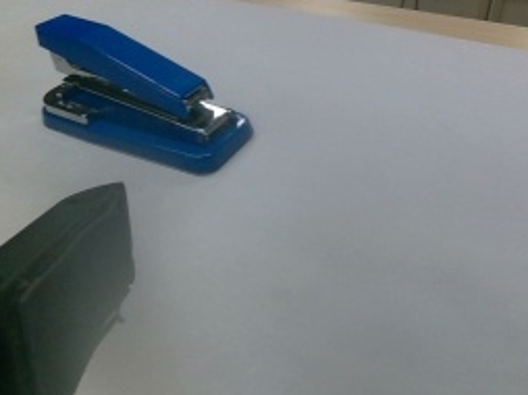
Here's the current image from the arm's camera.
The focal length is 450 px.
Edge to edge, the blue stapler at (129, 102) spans 57 mm.
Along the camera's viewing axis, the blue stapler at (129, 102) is 255 mm out.
